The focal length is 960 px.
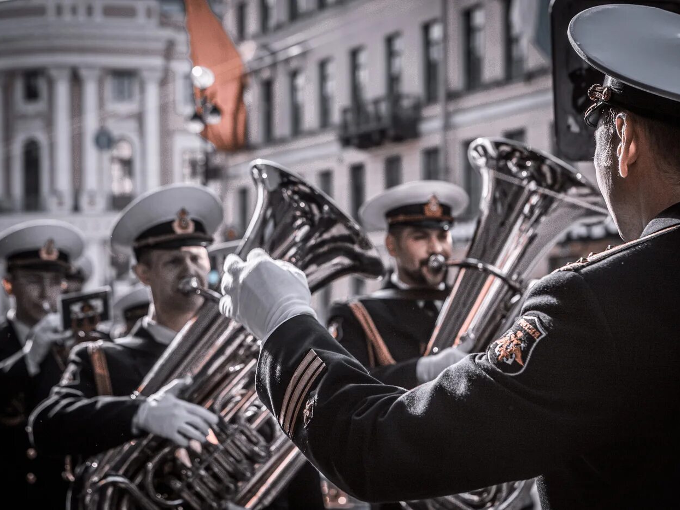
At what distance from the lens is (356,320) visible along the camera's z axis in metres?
4.13

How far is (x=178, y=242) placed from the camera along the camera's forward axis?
3.96 meters

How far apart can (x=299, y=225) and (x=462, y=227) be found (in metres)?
18.0

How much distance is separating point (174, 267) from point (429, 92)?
2042cm

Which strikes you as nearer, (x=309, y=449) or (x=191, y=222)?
(x=309, y=449)

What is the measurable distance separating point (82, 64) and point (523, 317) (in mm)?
41859

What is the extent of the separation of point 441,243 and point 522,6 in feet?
8.08

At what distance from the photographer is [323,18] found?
89.1 feet

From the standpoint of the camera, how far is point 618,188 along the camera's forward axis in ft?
5.14

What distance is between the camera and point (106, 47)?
1618 inches

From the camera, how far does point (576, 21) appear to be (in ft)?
4.89

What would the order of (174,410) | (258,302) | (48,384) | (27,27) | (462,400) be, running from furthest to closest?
(27,27)
(48,384)
(174,410)
(258,302)
(462,400)

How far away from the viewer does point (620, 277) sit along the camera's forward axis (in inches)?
54.9

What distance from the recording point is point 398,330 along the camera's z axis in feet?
13.8

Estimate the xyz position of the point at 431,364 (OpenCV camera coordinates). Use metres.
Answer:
(0.32, 0.38, 3.35)

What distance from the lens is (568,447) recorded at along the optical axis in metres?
1.38

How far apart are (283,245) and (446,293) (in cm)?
170

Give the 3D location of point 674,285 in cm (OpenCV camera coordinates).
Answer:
(48, 4, 139)

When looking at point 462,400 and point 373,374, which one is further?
point 373,374

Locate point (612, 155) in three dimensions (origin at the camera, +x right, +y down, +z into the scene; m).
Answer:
(0.45, -0.16, 1.58)

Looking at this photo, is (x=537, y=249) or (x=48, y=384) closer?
(x=537, y=249)

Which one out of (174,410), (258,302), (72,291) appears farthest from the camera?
(72,291)

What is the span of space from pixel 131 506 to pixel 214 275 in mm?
9097
